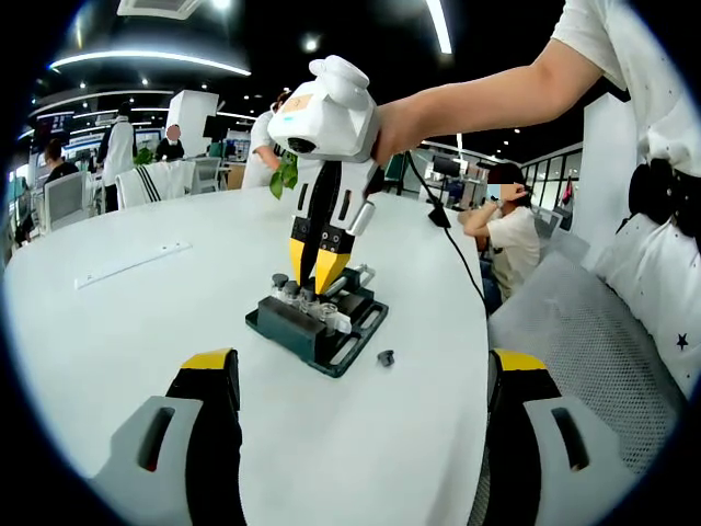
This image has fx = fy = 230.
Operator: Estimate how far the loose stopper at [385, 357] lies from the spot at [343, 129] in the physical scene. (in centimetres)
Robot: 21.9 cm.
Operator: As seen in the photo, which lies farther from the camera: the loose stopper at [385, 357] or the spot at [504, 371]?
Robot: The loose stopper at [385, 357].
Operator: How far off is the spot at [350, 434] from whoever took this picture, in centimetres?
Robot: 15.0 cm.
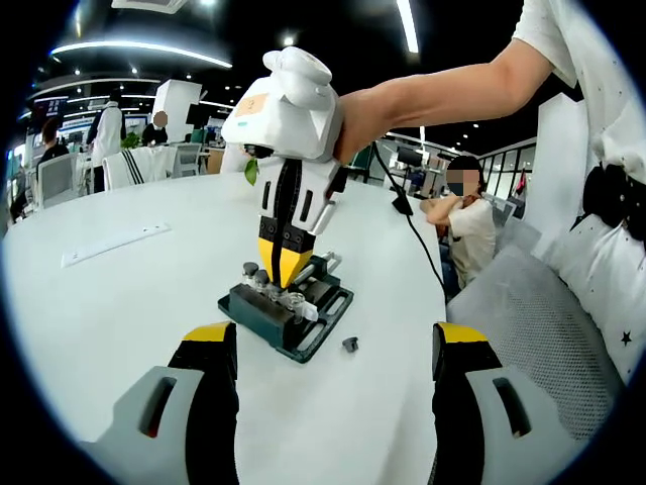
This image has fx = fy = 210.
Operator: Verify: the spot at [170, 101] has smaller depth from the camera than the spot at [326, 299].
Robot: No.
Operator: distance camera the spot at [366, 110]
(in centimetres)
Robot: 16.0 cm.
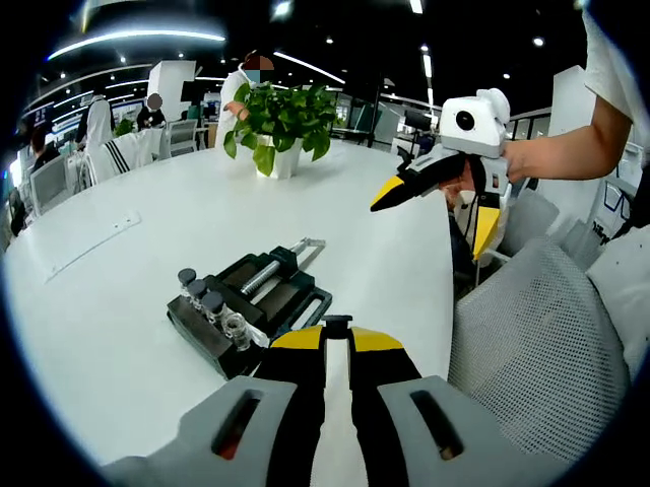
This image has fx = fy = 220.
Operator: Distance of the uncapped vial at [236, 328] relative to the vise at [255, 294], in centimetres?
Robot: 6.9 cm.
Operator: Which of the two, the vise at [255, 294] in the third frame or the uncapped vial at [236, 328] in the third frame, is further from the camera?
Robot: The vise.
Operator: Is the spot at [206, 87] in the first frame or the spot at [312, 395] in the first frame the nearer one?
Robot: The spot at [312, 395] in the first frame.
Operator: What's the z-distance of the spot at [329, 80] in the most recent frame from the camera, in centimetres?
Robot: 490.0 cm.
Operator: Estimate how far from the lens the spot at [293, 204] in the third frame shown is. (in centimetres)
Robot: 47.9 cm.
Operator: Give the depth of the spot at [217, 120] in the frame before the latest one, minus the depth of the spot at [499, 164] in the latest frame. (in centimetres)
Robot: 471.6 cm.
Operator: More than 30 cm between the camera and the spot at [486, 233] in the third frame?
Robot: No.
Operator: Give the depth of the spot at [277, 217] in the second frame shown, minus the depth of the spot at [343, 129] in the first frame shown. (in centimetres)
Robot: 4.8 cm.
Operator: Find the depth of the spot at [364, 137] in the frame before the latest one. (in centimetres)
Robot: 17.1 cm.
